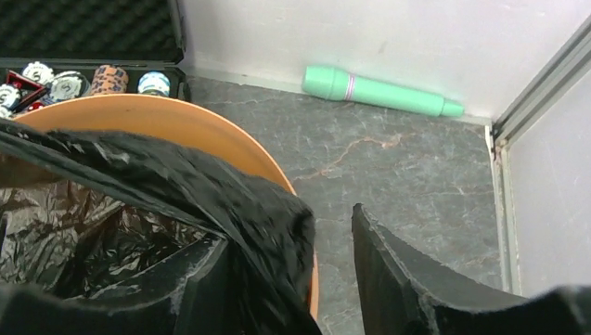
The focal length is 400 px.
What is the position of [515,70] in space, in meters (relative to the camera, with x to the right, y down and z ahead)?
(0.287, -0.126, 0.513)

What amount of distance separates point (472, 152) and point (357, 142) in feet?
0.532

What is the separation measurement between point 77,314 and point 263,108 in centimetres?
53.1

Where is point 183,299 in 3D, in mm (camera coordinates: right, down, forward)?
(-20, 24, 72)

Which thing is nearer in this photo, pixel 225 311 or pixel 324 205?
pixel 225 311

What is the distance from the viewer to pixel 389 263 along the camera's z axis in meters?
0.091

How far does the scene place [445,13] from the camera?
1.514ft

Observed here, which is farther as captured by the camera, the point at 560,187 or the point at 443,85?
the point at 443,85

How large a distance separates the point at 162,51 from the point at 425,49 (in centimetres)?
33.7

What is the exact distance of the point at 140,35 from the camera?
1.647 ft

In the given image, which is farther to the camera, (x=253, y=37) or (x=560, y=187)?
(x=253, y=37)

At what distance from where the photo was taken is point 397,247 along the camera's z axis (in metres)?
0.102

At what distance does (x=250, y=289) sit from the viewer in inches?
5.26

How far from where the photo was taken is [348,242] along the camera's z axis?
480mm

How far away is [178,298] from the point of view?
0.234 ft

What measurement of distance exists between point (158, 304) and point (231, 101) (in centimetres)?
52.2

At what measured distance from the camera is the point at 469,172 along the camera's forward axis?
536 millimetres
